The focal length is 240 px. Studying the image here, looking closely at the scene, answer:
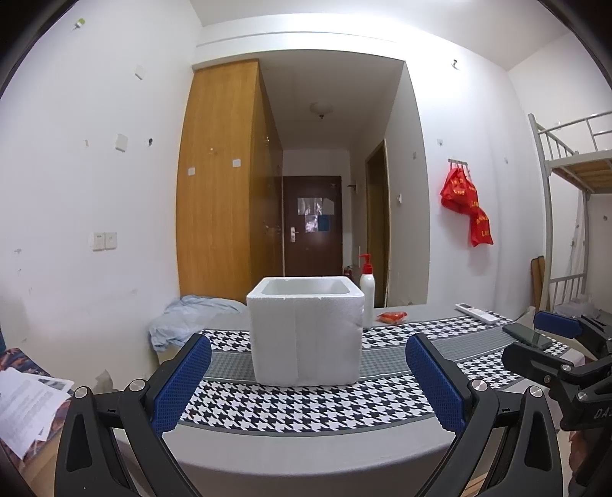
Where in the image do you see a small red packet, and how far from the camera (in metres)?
(392, 316), 0.637 metres

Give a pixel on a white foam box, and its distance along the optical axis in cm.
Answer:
[306,329], 35.0 cm

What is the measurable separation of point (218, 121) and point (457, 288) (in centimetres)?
225.6

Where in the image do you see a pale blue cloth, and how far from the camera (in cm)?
(187, 315), 134.4 cm

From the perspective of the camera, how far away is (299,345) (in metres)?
0.35

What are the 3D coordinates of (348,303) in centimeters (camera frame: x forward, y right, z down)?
(34.7, 6.1, 5.6)

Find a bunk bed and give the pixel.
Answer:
(574, 184)

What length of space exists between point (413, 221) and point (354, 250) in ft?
7.31

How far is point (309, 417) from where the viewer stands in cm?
28.9

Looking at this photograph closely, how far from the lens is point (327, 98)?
7.239ft

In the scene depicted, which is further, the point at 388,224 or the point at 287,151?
the point at 287,151

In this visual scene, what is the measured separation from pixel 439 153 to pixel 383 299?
6.398 feet

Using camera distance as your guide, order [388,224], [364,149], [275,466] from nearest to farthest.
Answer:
1. [275,466]
2. [388,224]
3. [364,149]

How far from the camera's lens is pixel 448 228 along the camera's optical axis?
4.941 feet

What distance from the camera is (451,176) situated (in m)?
1.40

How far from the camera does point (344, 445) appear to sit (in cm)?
22.9

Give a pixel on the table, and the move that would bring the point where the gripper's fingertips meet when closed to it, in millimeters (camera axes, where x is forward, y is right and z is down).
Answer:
[314, 409], offset (176, 10, 181)

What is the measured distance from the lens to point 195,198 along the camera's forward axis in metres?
1.55

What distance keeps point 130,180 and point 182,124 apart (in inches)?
31.73

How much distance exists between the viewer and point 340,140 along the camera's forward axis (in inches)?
138.54

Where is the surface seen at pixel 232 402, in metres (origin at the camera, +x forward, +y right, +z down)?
(0.315, -0.120, 0.217)
